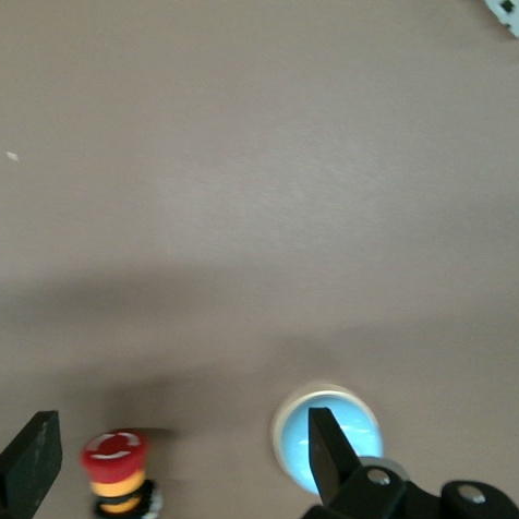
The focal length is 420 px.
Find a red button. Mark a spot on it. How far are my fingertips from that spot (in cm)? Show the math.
Where the fingertips would meet: pixel (184, 417), depth ≈ 16.4 cm
Red button: pixel (113, 455), depth ≈ 24.1 cm
Forward = object depth − fingertip depth = 24.1 − 16.4 = 7.7 cm
Right of the fingertips ≈ -4.5 cm
Down from the fingertips ≈ 5.0 cm
Straight-line distance = √(forward² + right² + down²) = √(7.7² + (-4.5)² + 5.0²) = 10.2 cm
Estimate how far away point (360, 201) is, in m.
0.26
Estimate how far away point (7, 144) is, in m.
0.26
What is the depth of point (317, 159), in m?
0.26
